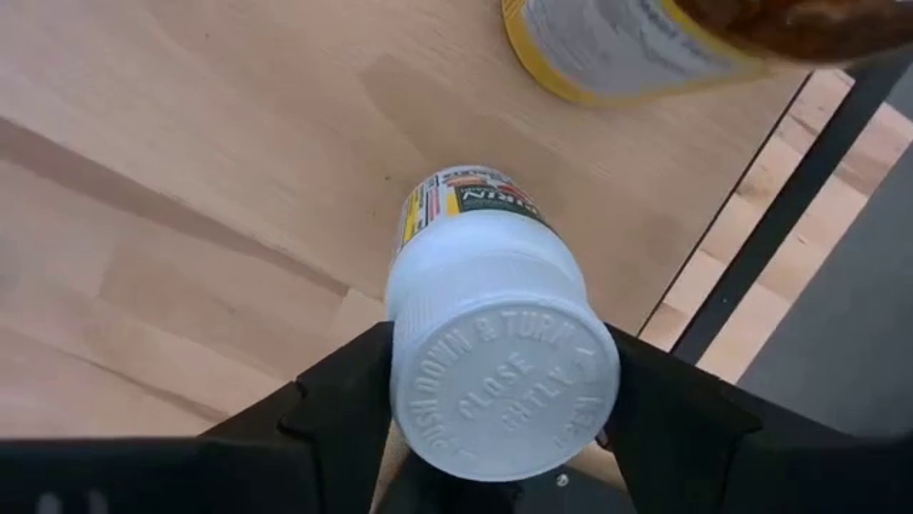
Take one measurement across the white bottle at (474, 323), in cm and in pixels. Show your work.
True span ≈ 3.8 cm
Opposite edges: (394, 327), (598, 319)
Span in pixels = sqrt((598 - 394)^2 + (327 - 319)^2) = 204 px
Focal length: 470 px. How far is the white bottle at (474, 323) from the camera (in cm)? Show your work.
Depth = focal length * true span / span in pixels = 470 * 3.8 / 204 = 8.8 cm
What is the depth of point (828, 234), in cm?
34.9
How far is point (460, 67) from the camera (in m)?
0.163
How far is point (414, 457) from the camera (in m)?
0.344
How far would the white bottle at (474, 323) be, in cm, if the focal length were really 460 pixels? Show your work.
Depth = focal length * true span / span in pixels = 460 * 3.8 / 204 = 8.6 cm
